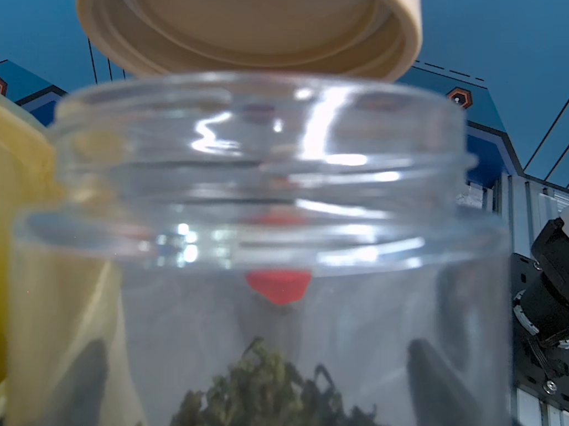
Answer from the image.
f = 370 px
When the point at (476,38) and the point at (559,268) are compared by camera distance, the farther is the point at (476,38).
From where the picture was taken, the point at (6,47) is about 49 centimeters away.
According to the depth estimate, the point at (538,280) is 47 centimeters from the camera.
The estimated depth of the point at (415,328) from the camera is 5 centimeters.
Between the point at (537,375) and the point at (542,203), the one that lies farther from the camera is the point at (542,203).
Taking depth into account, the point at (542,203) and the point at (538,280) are 27 centimeters apart.
